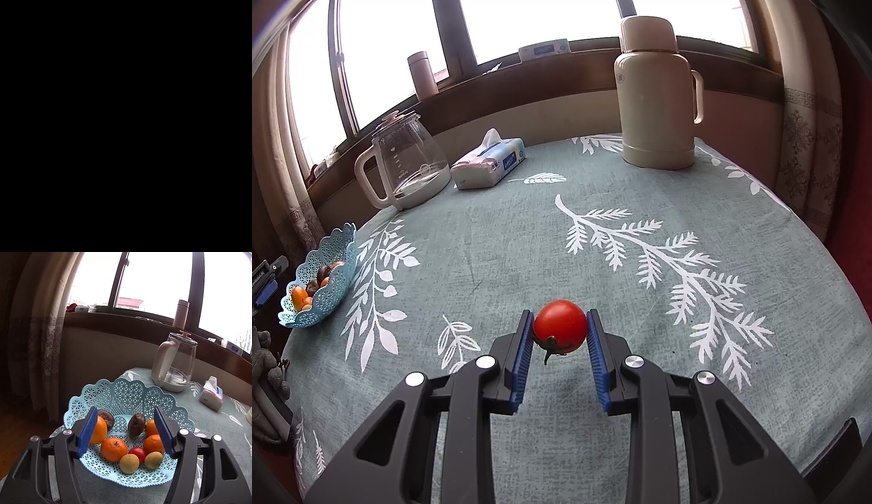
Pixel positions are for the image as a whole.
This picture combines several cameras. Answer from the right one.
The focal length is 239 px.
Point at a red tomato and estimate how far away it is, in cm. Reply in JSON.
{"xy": [560, 326], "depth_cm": 10.7}
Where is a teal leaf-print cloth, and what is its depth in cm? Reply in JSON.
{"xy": [524, 241], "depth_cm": 24.1}
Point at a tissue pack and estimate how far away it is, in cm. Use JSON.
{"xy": [489, 159], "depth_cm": 36.4}
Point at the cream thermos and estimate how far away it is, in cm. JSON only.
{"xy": [655, 97], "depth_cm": 25.6}
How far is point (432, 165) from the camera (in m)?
0.42
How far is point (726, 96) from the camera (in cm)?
44.0
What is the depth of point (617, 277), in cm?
18.0
